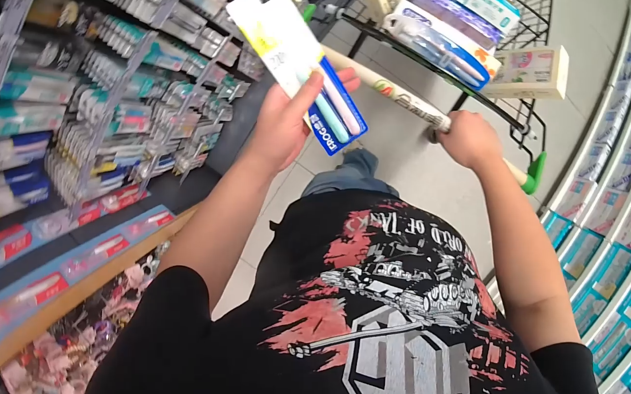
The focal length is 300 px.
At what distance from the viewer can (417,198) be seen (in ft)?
4.381

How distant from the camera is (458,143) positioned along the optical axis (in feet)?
1.398

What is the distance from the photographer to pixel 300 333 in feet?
0.673

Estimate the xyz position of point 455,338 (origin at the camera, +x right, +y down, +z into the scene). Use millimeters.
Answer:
(121, 128, 226)

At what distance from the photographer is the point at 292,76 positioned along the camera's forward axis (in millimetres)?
340

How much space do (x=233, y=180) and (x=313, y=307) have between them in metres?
0.183

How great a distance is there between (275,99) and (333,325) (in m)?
0.253

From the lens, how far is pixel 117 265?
2.273ft

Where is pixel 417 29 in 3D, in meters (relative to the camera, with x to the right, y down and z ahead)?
(0.187, -0.309, 0.473)

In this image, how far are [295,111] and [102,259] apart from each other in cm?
56.1

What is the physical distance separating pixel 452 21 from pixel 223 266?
597 mm

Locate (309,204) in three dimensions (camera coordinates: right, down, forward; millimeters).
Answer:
(-13, 16, 597)

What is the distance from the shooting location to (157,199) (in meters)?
0.888

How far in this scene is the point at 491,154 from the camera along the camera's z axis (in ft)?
1.271

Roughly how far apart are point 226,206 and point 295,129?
12.0 cm

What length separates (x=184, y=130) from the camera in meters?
0.907

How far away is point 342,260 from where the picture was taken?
1.074 feet

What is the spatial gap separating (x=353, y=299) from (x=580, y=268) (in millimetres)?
1234
